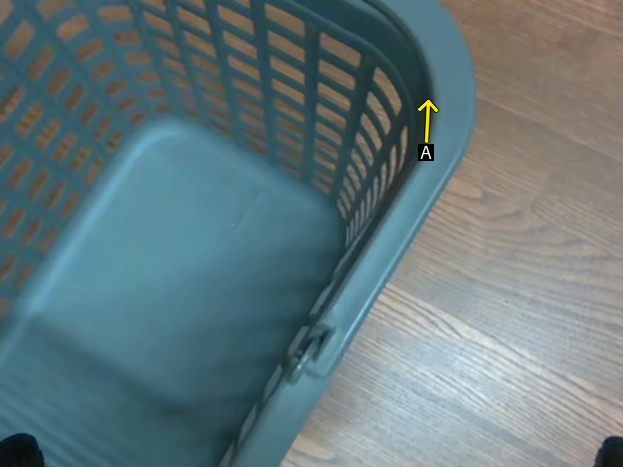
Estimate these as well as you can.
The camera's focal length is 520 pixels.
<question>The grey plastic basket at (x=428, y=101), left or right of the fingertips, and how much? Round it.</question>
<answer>5 cm to the right or so.</answer>
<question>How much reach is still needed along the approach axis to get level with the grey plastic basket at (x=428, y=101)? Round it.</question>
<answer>16 cm from the fingertips.</answer>
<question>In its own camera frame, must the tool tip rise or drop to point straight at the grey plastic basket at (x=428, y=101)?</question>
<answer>Shift up, then it points at the grey plastic basket at (x=428, y=101).</answer>
